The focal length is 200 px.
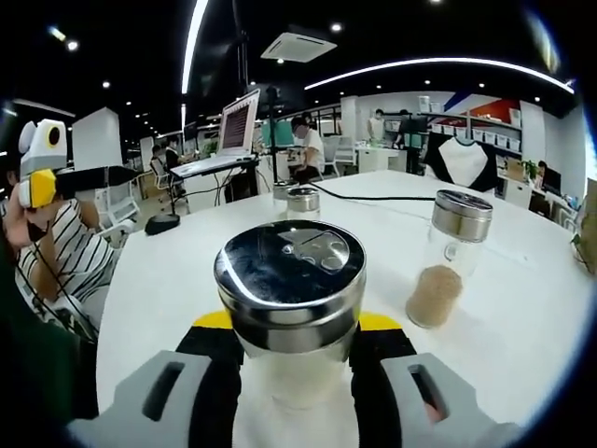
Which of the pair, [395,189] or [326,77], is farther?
[326,77]

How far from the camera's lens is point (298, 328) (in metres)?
0.051

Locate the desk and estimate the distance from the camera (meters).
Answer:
(168,281), 0.226 meters

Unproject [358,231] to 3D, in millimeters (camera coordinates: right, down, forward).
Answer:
(109, 15, 337)

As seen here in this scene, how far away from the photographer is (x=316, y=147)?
209.5 centimetres

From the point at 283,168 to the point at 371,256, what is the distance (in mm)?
2061

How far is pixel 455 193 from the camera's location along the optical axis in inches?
4.92

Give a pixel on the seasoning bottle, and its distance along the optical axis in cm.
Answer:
(291, 308), 4.9 cm

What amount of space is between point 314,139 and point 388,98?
14.204ft

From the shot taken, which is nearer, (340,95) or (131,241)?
(131,241)

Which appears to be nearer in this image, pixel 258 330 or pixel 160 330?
pixel 258 330

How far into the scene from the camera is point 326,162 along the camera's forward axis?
7.759 ft

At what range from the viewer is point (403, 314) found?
0.163 m

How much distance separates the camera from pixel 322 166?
2.272 m

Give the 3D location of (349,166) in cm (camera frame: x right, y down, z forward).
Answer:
(99.4, -108.3, 354.6)

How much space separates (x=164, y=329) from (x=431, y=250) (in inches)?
10.54

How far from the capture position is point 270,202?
1.732 feet

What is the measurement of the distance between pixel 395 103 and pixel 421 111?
103.5 cm

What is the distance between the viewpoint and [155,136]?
422.8cm
